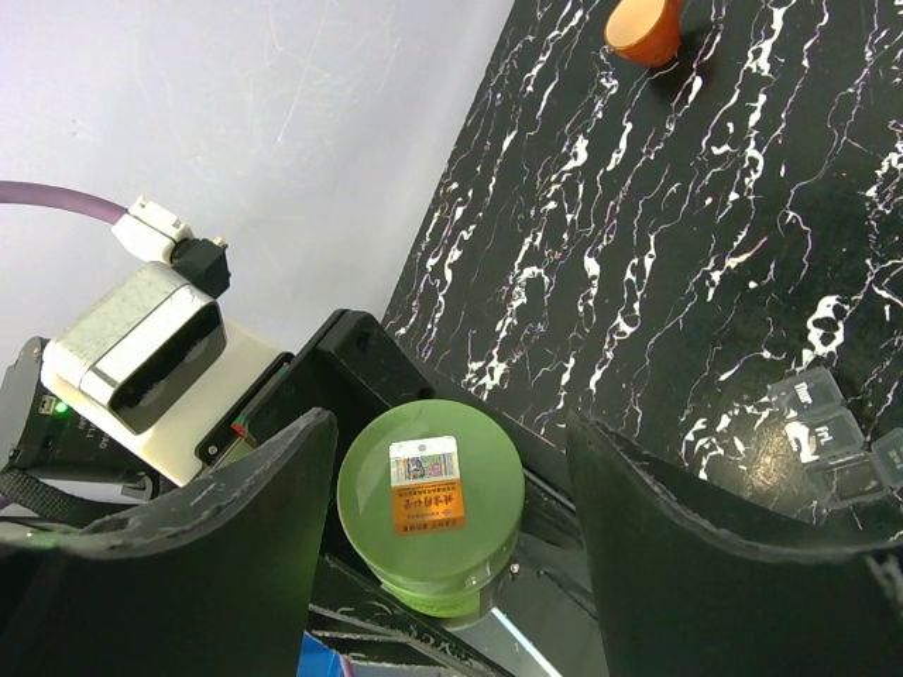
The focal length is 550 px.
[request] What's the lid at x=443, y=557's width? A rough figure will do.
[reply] 49 millimetres
